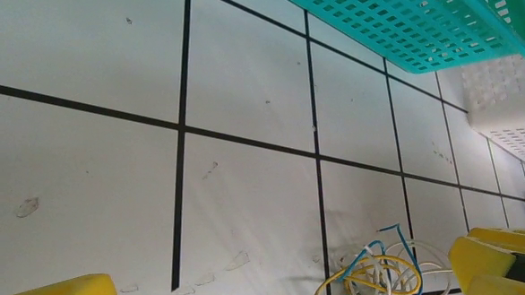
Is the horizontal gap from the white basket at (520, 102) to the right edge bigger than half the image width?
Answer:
no
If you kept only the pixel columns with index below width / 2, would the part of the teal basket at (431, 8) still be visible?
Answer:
no
